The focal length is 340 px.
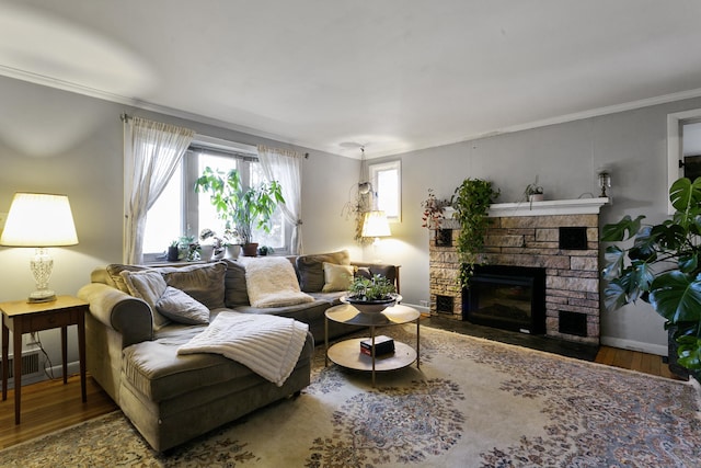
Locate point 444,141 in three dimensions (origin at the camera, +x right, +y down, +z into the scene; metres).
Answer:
(1.27, -1.25, 4.64)

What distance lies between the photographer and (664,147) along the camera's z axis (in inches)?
126

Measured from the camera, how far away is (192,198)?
3709 mm

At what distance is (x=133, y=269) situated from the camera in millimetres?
2781

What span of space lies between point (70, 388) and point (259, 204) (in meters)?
2.35

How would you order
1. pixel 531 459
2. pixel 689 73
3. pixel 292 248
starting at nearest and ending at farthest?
pixel 531 459, pixel 689 73, pixel 292 248

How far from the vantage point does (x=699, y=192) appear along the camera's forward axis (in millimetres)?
2221

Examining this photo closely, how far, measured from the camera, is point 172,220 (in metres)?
3.59

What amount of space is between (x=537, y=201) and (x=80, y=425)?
14.4 feet

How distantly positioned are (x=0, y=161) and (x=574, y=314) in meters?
5.28

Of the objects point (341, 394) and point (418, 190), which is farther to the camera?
point (418, 190)

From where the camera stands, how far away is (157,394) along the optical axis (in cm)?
168

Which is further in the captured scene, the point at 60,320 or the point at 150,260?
the point at 150,260

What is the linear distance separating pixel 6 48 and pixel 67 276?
171cm

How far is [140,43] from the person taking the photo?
226 centimetres

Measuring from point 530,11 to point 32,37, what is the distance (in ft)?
10.1

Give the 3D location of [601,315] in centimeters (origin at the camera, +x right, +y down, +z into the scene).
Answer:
(259, 83, 352)

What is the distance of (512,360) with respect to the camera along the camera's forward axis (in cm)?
305

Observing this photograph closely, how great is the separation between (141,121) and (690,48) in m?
4.40

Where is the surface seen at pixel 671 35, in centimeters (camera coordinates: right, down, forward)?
(207, -128, 220)

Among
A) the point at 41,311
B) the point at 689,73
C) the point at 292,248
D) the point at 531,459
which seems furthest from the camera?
the point at 292,248

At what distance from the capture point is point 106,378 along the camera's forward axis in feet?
7.61
